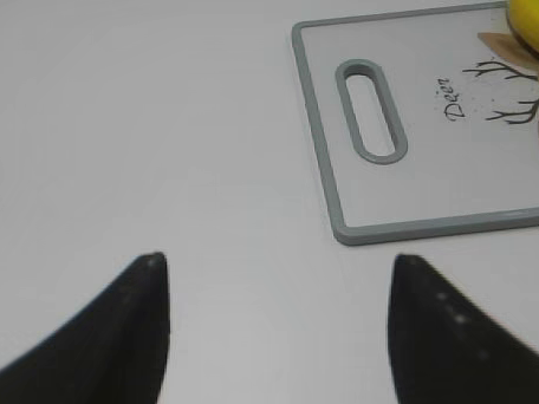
- Does the cutting board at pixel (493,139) lie left or right of the jaws?
- right
- How far is it, along the gripper's heading, from the fingertips to the cutting board? A rough figure will do. Spell it out.
- twelve inches
